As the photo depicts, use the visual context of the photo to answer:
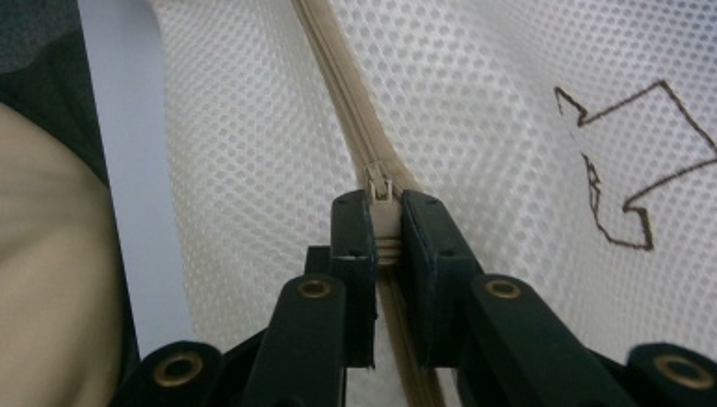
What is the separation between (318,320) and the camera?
6.1 centimetres

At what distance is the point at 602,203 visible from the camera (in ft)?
0.47

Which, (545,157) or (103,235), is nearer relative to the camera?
(545,157)

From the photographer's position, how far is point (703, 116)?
0.478 feet

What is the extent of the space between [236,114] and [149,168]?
60 millimetres

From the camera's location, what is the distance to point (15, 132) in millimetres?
219

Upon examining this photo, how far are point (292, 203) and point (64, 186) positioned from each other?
17.2 centimetres

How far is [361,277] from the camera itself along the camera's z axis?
0.07 m

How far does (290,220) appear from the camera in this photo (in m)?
0.12

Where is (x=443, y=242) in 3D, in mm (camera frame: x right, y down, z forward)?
(16, 7, 77)

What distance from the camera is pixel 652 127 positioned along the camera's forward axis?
0.15m

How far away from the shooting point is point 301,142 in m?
0.12

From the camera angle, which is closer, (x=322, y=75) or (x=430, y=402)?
(x=430, y=402)

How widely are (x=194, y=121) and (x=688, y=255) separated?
17.9cm

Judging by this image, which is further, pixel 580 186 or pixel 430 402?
pixel 580 186

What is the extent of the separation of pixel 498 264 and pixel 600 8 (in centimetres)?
12.7

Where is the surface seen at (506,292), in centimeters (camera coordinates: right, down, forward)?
(2.5, 1.5, 6.9)

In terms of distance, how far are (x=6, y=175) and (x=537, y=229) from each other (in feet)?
0.83

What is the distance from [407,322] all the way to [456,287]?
2.1 cm

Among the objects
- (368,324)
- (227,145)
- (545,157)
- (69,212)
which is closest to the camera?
(368,324)

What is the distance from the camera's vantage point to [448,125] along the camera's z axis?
0.11 meters

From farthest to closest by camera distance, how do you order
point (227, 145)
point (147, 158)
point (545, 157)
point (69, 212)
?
1. point (69, 212)
2. point (147, 158)
3. point (227, 145)
4. point (545, 157)

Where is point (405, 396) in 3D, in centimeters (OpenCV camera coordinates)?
(1.1, 4.4, 9.2)
